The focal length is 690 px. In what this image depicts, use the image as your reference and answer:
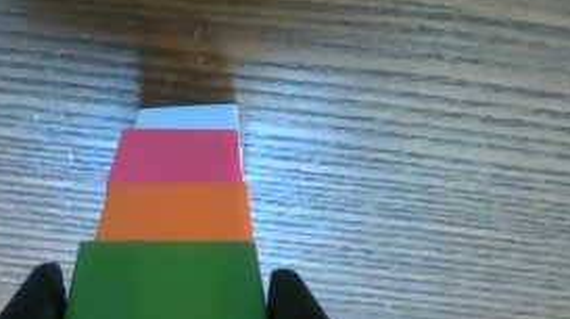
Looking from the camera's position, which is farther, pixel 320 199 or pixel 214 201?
pixel 320 199

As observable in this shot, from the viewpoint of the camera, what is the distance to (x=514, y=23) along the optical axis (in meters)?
0.174

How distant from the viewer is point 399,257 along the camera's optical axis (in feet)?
0.652

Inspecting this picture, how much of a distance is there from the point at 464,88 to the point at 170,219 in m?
0.097

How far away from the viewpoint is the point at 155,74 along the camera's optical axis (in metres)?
0.169

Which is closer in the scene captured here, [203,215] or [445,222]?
[203,215]

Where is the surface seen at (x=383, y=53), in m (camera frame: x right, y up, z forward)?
(0.024, 0.027, 0.173)

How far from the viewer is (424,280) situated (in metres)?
0.203

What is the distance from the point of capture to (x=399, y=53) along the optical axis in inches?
6.85

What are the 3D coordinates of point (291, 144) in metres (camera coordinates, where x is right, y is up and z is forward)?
(0.001, 0.004, 0.181)

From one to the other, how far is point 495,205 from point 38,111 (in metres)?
0.124

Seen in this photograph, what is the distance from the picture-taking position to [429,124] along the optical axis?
18.3cm

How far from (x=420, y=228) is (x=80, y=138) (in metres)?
0.095

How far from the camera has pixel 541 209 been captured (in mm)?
196

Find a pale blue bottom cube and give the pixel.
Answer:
[193,117]

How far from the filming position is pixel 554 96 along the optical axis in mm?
183

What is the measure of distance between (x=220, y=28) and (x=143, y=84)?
24mm

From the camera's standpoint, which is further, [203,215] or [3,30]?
[3,30]
